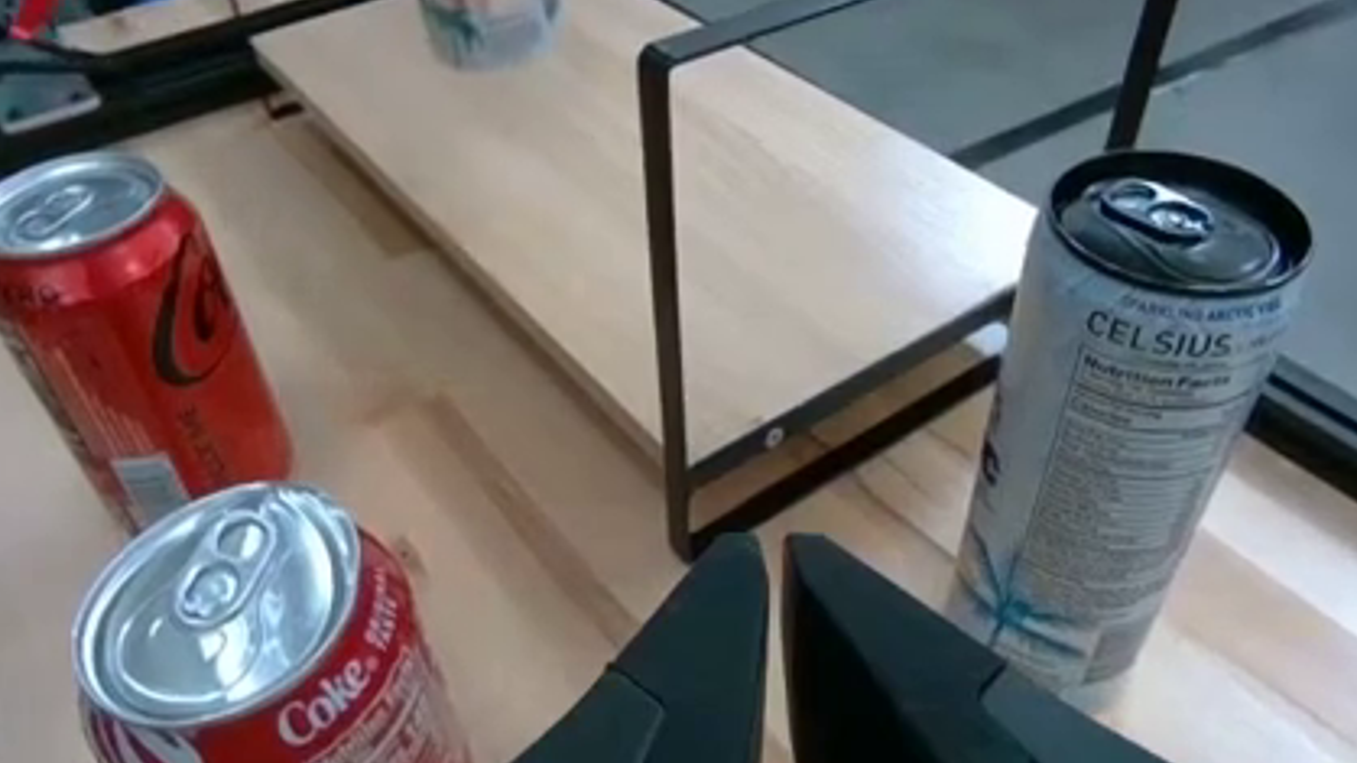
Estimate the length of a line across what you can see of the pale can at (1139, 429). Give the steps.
Actual size ≈ 5.1 cm
Edge pixels: (1002, 379), (1225, 461)
Size in the image = √((1225 − 1002)² + (461 − 379)²) = 238 px
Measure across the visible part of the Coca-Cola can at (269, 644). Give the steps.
Actual size ≈ 6.4 cm
Edge pixels: (73, 644), (426, 644)
Size in the image = 426 − 73 = 353 px
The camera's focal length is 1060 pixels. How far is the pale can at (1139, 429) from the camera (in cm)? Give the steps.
Distance from the camera = focal length × actual size ÷ size in the image = 1060 × 5.1 ÷ 238 = 22.7 cm
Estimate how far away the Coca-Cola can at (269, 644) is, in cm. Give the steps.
Distance from the camera = focal length × actual size ÷ size in the image = 1060 × 6.4 ÷ 353 = 19.2 cm
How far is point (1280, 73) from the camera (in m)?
2.333
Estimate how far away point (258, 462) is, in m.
0.367
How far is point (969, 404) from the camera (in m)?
0.408
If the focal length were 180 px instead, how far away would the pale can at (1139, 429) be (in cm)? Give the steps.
Distance from the camera = focal length × actual size ÷ size in the image = 180 × 5.1 ÷ 238 = 3.9 cm
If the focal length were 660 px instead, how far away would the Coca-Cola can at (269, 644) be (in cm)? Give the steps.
Distance from the camera = focal length × actual size ÷ size in the image = 660 × 6.4 ÷ 353 = 12.0 cm
